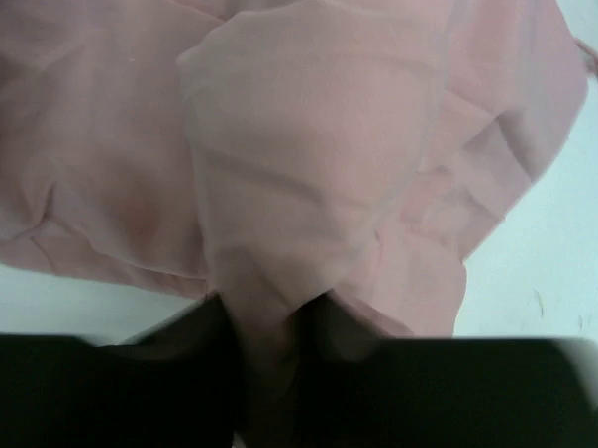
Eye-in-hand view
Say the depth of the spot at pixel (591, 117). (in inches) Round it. Its depth is about 13 inches.
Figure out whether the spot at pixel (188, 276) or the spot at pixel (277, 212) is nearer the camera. It looks like the spot at pixel (277, 212) is nearer.
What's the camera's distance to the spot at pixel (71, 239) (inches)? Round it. 10 inches or so.
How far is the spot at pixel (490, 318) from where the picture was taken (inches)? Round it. The camera is 16 inches from the spot at pixel (490, 318).
